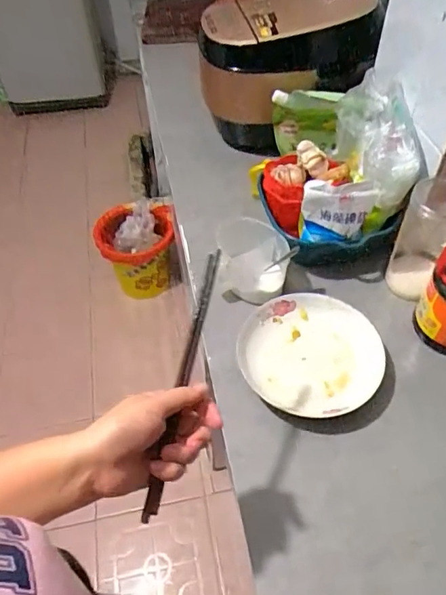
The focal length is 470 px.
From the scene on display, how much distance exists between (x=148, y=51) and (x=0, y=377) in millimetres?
1262

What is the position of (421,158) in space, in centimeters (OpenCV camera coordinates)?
(26.6, -18.6, 63.0)

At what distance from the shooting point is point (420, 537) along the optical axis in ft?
1.691

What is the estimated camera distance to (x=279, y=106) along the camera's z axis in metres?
0.819

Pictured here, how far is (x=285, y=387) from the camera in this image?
2.050 feet

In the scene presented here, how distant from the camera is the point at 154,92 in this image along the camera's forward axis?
1286 mm

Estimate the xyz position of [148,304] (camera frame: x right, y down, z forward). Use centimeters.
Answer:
(-28.7, 2.7, 180.0)

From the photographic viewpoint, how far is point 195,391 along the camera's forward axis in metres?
0.416

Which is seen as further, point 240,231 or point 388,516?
point 240,231

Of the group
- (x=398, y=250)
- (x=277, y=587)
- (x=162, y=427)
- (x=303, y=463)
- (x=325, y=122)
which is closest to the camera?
(x=162, y=427)

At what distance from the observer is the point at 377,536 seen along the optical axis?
0.519 meters

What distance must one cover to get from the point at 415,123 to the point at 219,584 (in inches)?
42.18

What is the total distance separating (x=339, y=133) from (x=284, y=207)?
0.469ft

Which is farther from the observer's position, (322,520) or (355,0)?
(355,0)

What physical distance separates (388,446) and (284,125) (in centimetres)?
58.3

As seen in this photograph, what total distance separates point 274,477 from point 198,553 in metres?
0.761

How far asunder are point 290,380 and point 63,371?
4.734 ft

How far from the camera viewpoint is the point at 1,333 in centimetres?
188.4

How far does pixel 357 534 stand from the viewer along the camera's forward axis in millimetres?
520

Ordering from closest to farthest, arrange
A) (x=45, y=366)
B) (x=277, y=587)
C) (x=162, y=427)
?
(x=162, y=427) → (x=277, y=587) → (x=45, y=366)

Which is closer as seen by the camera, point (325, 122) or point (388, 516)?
point (388, 516)

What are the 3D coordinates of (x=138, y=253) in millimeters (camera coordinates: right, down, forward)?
(-265, -139, 1475)

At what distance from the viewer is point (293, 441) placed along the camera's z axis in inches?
23.23
